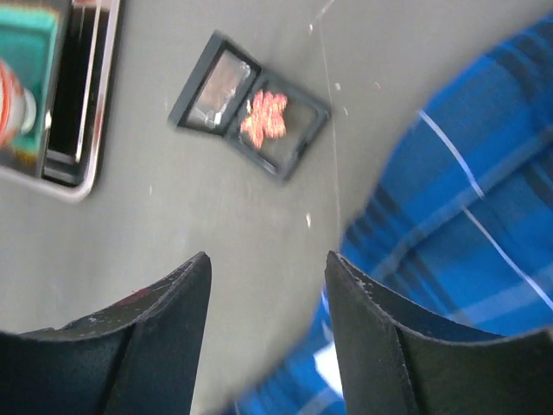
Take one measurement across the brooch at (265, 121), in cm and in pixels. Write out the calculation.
True span ≈ 4.8 cm
Opposite edges: (254, 146), (280, 93)
Span in pixels = √((280 - 254)² + (146 - 93)²) = 59 px
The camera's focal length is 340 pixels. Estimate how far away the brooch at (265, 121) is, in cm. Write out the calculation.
Distance = focal length × true span / span in pixels = 340 × 4.8 / 59 = 27.7 cm
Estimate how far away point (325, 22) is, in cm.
26.7
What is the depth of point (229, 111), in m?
0.29
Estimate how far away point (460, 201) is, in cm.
22.0
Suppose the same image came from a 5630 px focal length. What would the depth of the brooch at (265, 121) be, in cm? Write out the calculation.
Distance = focal length × true span / span in pixels = 5630 × 4.8 / 59 = 458.0 cm
